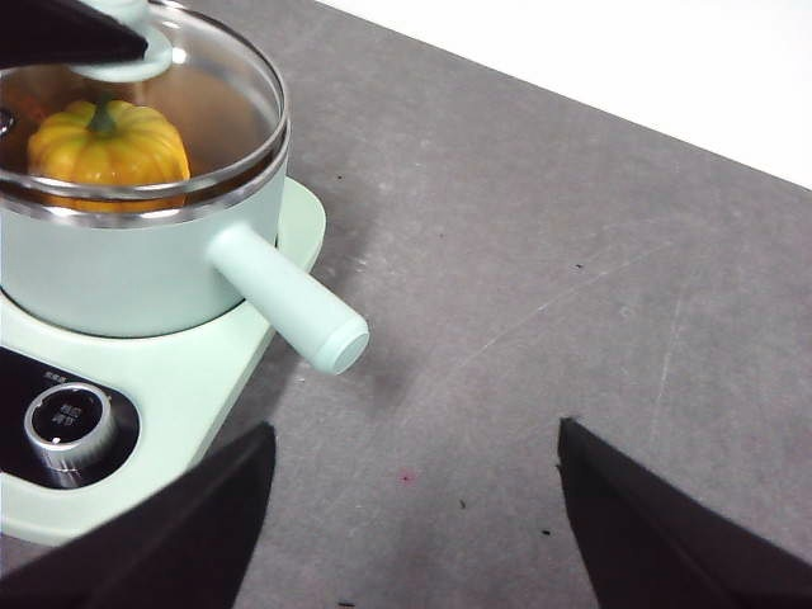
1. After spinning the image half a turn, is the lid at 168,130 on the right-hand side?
yes
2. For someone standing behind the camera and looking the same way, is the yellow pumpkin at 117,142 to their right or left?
left
